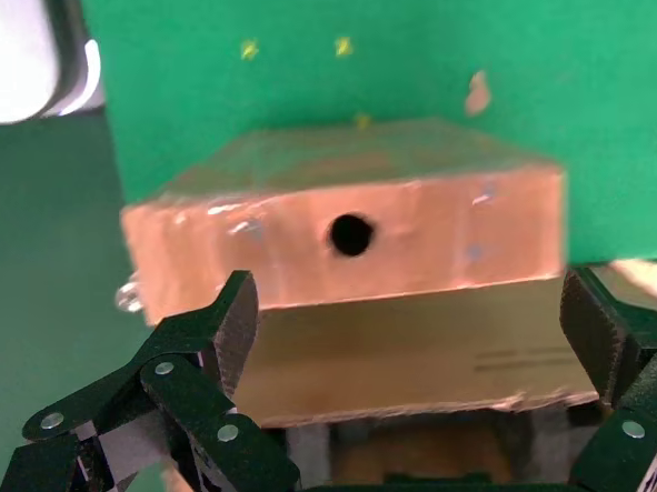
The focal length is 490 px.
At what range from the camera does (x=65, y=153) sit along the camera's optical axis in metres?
0.37

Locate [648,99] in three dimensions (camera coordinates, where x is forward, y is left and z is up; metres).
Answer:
(0.300, -0.212, 0.097)

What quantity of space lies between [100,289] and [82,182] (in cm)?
8.6

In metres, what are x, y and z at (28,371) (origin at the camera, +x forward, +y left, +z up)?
(0.439, 0.255, -0.108)

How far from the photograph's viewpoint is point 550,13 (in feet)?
0.96

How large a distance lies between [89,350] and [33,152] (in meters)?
0.16

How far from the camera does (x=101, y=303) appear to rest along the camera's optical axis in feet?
1.34

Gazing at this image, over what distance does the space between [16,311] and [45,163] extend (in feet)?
0.43

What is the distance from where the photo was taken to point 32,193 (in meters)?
0.38

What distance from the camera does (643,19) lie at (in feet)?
0.94

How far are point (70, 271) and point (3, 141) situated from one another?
10.4cm

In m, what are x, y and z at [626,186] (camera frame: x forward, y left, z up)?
(0.319, -0.209, 0.042)

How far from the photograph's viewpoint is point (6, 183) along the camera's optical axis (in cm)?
38.4

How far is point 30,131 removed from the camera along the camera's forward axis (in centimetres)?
36.8

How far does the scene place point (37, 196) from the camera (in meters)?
0.38

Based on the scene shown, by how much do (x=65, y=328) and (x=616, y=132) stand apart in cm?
44.8

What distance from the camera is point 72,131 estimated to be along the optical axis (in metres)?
0.36
